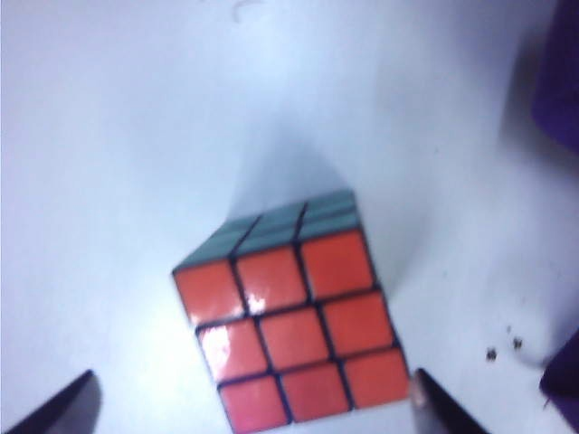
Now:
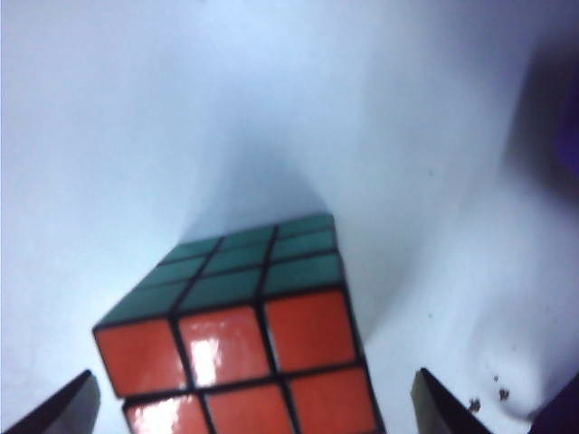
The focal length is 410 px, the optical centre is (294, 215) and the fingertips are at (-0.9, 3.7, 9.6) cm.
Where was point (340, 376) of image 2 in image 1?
[362, 300]
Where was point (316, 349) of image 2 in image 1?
[341, 278]
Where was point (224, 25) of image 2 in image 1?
[259, 40]
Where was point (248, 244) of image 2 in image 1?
[283, 215]
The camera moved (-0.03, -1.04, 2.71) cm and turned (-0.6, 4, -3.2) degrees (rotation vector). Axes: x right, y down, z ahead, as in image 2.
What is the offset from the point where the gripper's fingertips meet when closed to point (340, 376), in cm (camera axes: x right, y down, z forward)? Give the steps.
In image 1: (362, 300)
Lens distortion: small
Corrected for the turn = (362, 300) rotated by (0.6, -4, 3.2) degrees = (328, 298)
Shift in y = 298 - 376 = -78 px
Pixels from centre = 298 - 215 = 83 px
Depth = (focal length · move down - pixels from centre · move ahead) / shift = (410 · (-1.04) - 83 · 2.71) / (-78) = (-426.4 - 224.93) / (-78) = -651.33 / (-78) = 8.4 cm
Right of the camera = (x - centre x) · depth / focal length = (340 - 294) · 8.4 / 410 = 0.9 cm
Down from the camera = (y - centre y) · depth / focal length = (376 - 215) · 8.4 / 410 = 3.3 cm
From the fingertips = (right, down, depth) - fingertips = (0.9, 3.3, 8.4) - (-0.9, 3.7, 9.6) = (1.8, -0.4, -1.2) cm
Between the fingers? maybe
